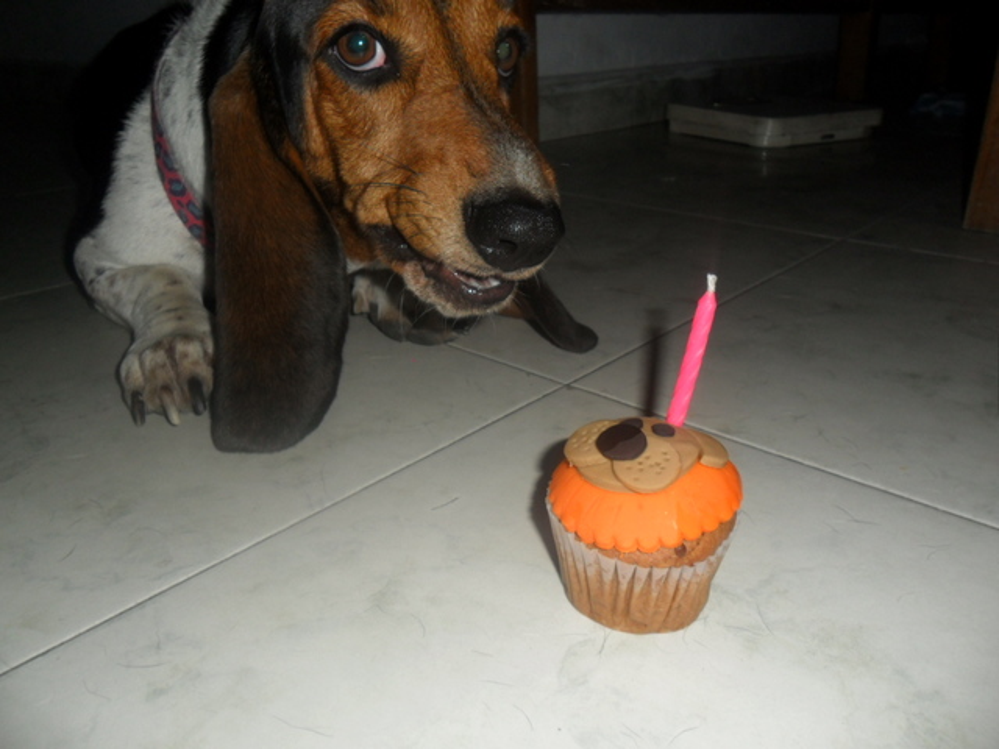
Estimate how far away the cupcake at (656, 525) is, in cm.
28.3
